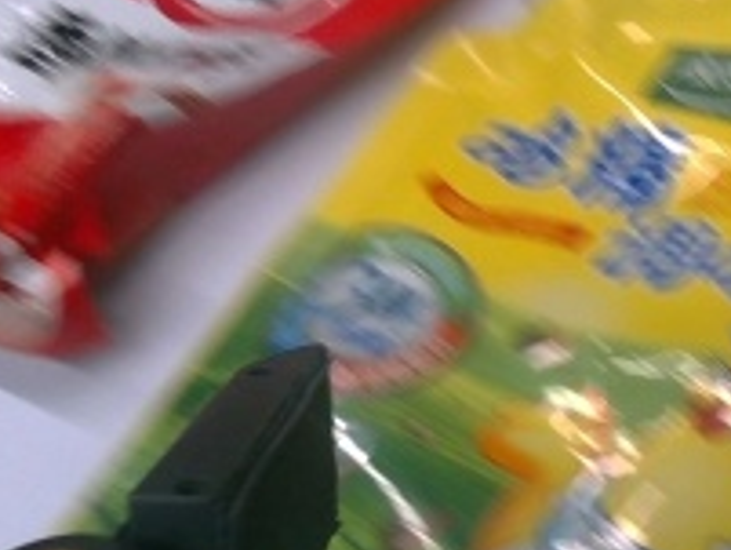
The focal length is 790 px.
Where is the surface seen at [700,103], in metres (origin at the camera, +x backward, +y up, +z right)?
(-0.158, 0.036, 0.069)

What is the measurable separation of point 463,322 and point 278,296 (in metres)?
0.042

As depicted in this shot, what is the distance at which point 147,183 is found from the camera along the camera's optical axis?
0.195 m

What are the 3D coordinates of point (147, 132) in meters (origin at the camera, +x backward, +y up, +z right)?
(-0.190, 0.031, -0.047)

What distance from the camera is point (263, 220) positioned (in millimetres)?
205

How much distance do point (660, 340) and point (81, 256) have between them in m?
0.122

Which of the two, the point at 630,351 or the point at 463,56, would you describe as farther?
the point at 463,56

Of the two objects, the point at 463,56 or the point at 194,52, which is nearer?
the point at 463,56

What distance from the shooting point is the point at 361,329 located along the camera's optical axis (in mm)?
149

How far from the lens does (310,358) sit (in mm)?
96

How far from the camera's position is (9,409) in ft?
0.638

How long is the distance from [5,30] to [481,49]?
18.4cm

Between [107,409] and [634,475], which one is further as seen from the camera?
[107,409]

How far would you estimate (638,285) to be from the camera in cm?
13.5

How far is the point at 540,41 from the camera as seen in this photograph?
18.9 centimetres

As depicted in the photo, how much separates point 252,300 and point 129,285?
50mm

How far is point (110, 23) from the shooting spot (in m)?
0.286

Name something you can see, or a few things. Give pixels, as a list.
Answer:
- red packet (100,67)
